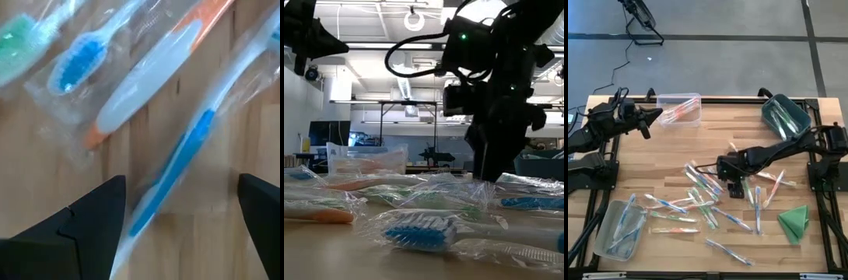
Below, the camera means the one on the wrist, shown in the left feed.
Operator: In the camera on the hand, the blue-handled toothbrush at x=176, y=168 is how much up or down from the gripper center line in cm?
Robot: Should be 0.7 cm up.
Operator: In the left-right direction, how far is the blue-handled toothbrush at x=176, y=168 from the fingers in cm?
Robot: Approximately 0.5 cm left.
